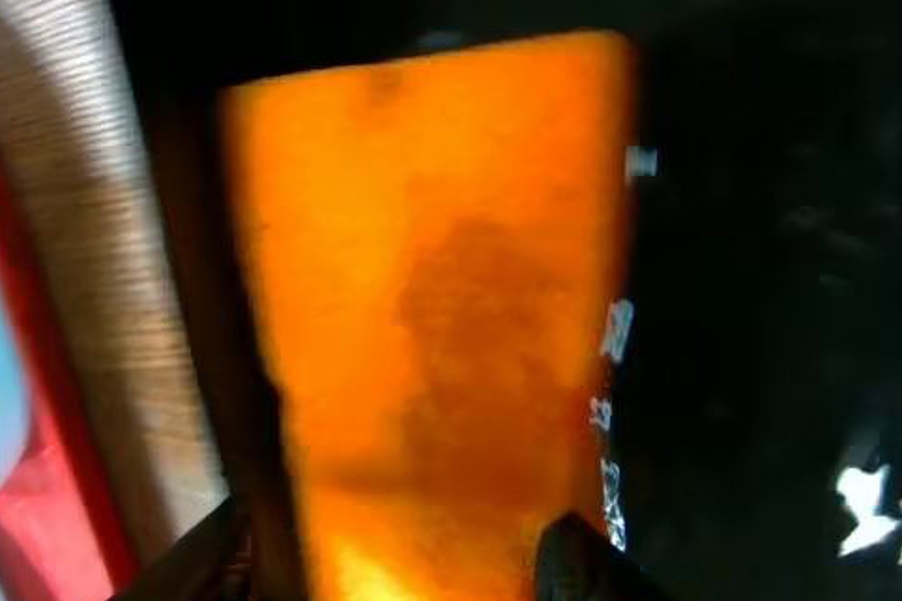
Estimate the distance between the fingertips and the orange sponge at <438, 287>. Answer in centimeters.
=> 3.9 cm.
